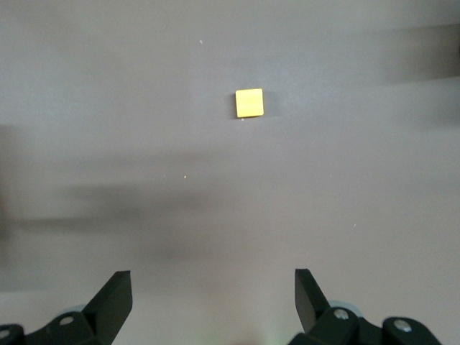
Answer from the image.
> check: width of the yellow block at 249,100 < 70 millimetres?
yes
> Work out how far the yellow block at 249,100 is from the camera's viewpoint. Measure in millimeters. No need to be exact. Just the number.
524
